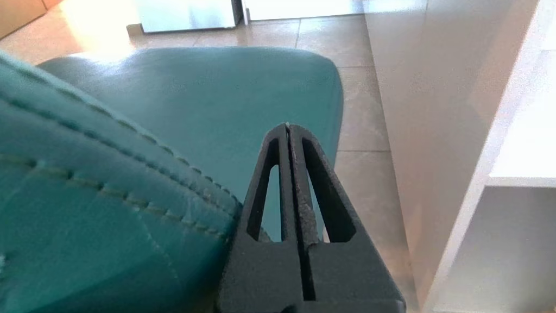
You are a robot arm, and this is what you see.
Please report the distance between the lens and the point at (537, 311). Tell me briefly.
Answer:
About 2.2 feet from the camera.
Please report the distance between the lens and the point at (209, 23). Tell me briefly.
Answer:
About 6.7 feet from the camera.
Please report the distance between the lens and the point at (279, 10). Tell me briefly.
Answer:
About 6.5 feet from the camera.
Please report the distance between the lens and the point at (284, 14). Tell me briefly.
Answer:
About 6.5 feet from the camera.
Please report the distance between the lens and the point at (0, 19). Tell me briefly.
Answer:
About 7.0 feet from the camera.
